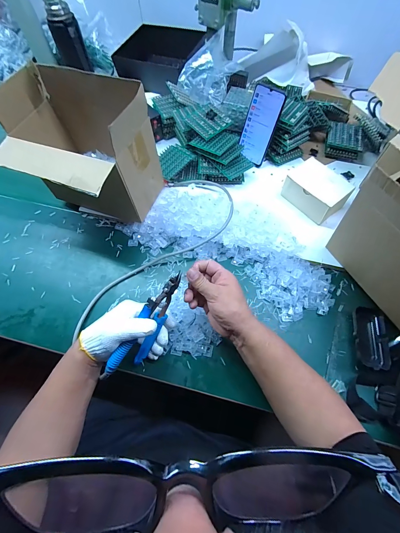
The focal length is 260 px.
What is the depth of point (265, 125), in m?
0.613
